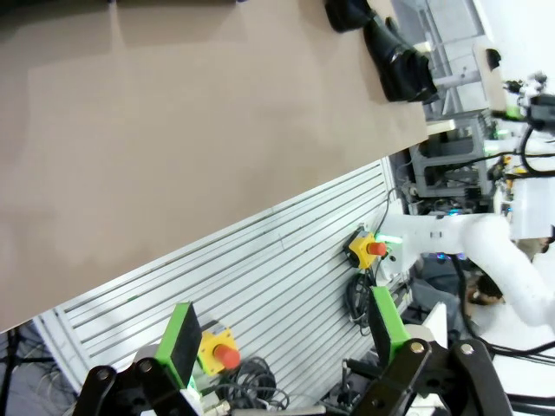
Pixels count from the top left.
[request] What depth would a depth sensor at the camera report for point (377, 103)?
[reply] about 74.0 centimetres
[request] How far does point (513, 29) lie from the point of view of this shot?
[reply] about 235.3 centimetres
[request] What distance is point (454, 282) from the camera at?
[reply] about 236.7 centimetres
